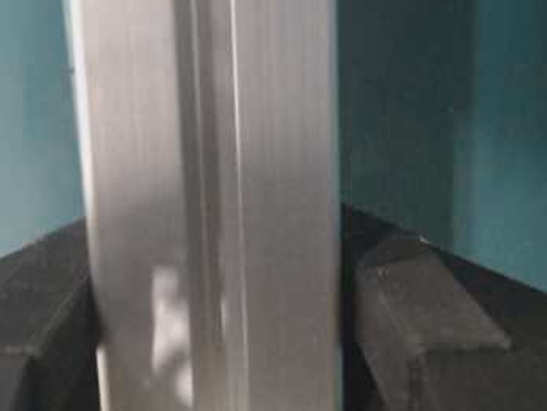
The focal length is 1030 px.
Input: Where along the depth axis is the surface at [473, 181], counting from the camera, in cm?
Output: 18.7
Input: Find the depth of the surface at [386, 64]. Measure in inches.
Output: 7.1
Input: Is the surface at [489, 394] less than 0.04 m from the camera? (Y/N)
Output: N
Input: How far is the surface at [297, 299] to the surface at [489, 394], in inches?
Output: 1.4
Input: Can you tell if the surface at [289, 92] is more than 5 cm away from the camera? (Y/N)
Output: Y
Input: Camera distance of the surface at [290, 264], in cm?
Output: 11.5
